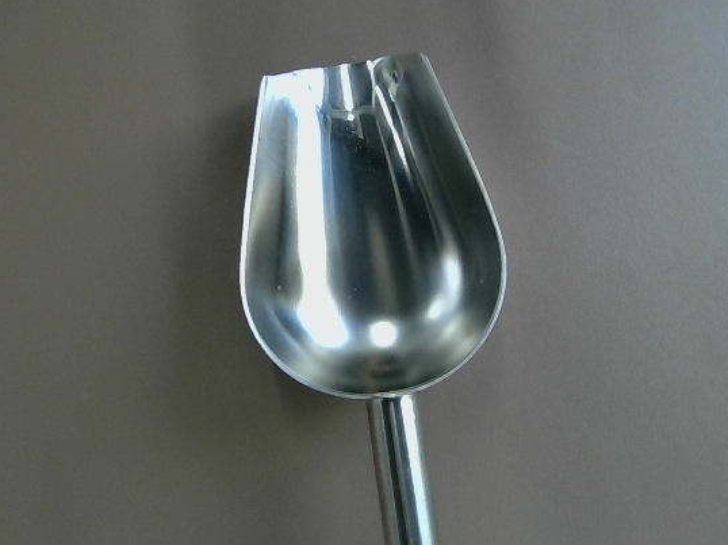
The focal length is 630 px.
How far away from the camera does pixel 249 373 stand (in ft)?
0.87

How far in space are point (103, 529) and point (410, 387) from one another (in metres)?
0.15

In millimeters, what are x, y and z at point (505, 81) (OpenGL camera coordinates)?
(61, 83, -269)

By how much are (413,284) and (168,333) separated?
10.9 cm

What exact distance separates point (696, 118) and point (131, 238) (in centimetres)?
24.7

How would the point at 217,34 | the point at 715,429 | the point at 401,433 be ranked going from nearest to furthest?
the point at 401,433
the point at 715,429
the point at 217,34

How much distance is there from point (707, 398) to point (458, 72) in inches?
6.70

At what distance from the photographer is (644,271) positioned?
0.26 metres

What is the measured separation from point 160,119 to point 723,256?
0.811 feet

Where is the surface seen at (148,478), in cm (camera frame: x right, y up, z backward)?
(-9.0, -8.6, -26.4)

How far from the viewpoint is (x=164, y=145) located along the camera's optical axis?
27.5 centimetres

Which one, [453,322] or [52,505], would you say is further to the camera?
[52,505]

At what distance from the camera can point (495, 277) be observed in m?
0.22

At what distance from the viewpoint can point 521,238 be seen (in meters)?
0.26

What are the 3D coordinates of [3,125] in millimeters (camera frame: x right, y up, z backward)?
(-162, 66, -279)

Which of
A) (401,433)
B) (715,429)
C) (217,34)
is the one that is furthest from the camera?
(217,34)

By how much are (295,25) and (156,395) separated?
0.566 ft

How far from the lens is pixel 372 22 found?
27.4cm

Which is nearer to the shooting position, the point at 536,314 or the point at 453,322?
the point at 453,322

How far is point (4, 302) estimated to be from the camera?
27.3 centimetres

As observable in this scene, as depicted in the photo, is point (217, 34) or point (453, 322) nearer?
point (453, 322)

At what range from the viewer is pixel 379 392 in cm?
21.5

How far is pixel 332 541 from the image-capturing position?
0.846ft
